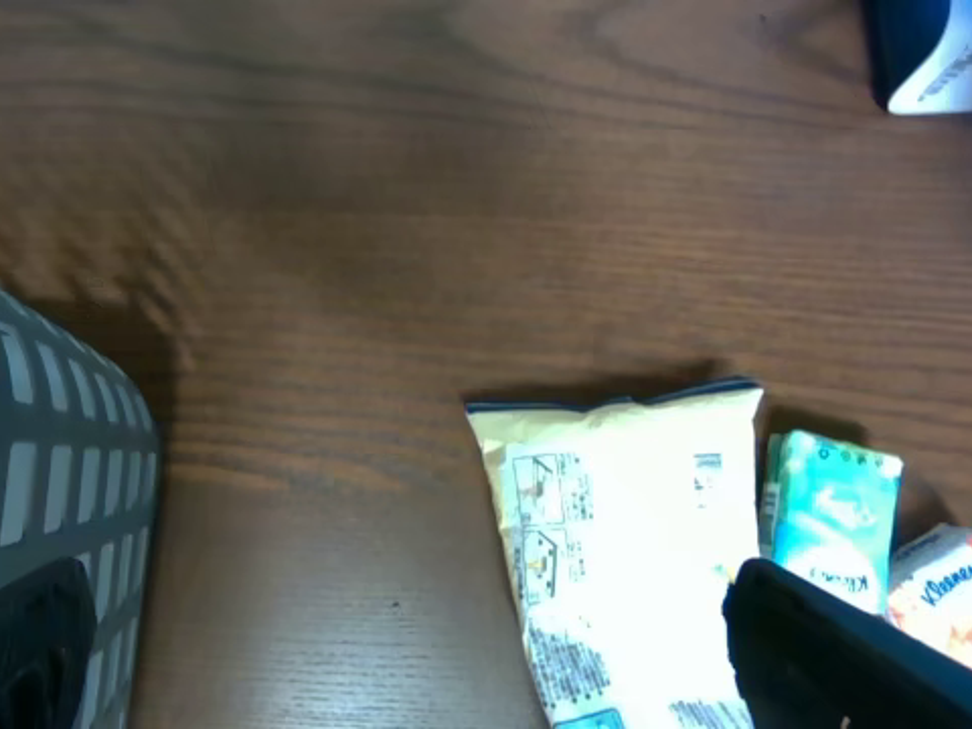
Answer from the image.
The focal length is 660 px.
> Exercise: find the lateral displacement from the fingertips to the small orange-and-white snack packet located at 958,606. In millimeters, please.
248 mm to the right
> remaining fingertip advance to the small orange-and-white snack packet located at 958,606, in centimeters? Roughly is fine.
14 cm
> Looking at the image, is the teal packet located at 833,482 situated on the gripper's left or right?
Right
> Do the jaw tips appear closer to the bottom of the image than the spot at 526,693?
No
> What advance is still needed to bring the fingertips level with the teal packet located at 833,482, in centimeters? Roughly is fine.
17 cm
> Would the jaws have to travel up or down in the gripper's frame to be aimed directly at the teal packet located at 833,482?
Down
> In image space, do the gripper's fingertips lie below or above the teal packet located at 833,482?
Below
